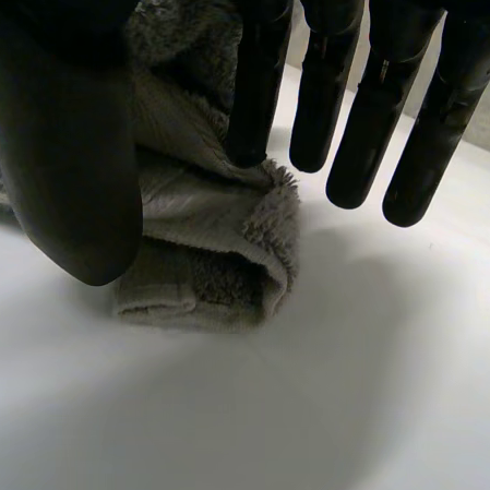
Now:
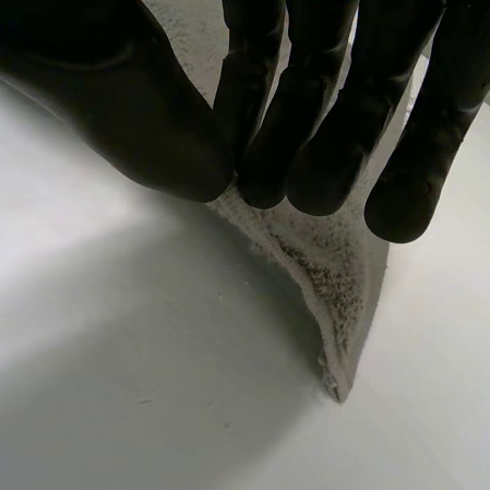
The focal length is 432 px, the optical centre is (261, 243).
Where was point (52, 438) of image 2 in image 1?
out of view
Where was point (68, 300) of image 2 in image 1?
out of view
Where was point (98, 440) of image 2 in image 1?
out of view
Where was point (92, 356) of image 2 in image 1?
out of view
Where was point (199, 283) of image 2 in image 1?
out of view
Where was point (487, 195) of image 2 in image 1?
out of view
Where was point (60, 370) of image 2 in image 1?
out of view
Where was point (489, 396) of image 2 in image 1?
out of view
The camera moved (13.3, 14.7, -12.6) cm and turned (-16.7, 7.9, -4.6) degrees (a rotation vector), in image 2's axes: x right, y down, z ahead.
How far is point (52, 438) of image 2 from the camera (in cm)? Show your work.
Same point in image 1: out of view, so can't triangulate
Estimated depth: about 10.3 cm
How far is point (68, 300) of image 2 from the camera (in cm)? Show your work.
Same point in image 1: out of view, so can't triangulate
Estimated depth: about 12.8 cm
